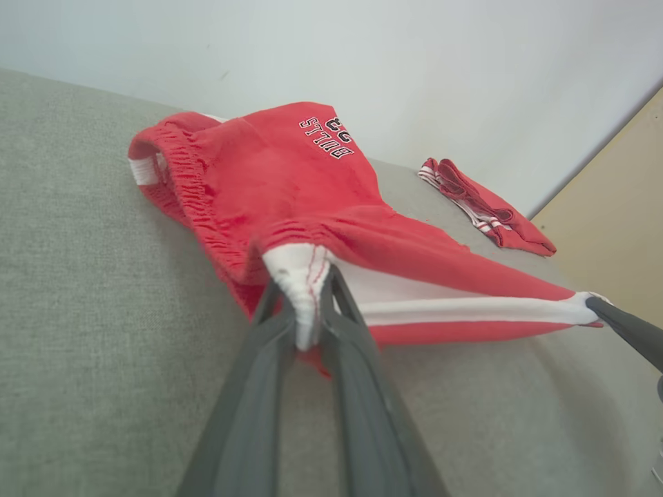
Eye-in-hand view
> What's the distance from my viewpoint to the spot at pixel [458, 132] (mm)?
854 millimeters
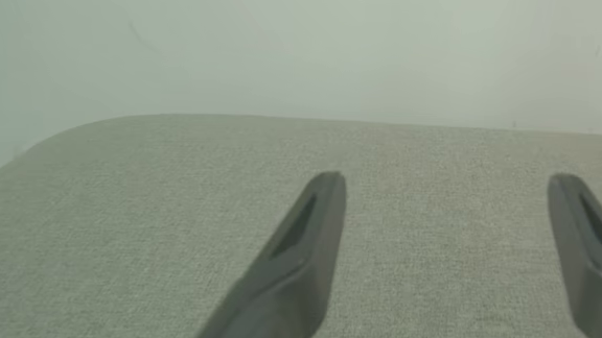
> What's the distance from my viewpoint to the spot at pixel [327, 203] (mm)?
98 millimeters
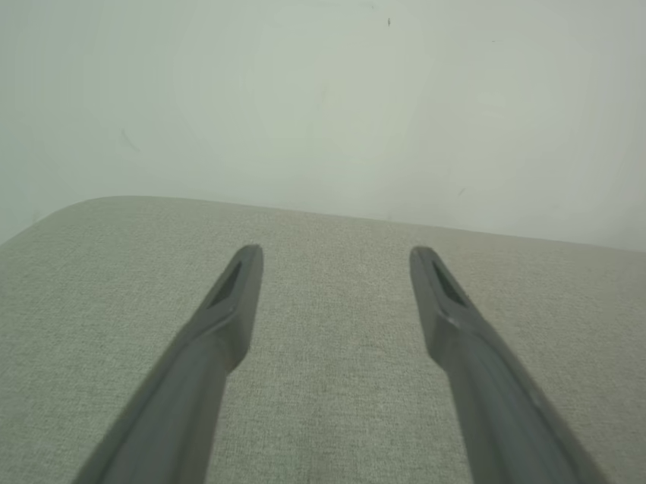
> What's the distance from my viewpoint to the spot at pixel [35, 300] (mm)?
287 millimeters
